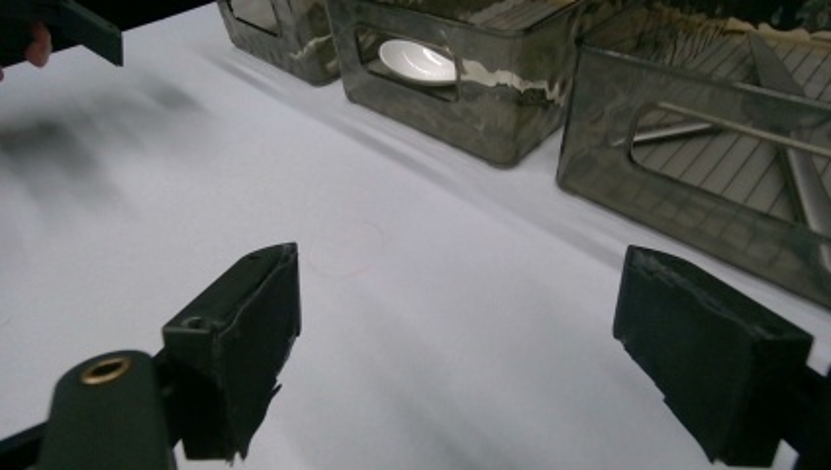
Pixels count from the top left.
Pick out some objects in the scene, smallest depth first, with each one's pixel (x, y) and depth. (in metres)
transparent gray plastic bin: [514, 59]; 0.197 m
transparent gray plastic bin: [671, 128]; 0.247 m
white bowl: [410, 61]; 0.309 m
transparent gray plastic bin: [291, 36]; 0.319 m

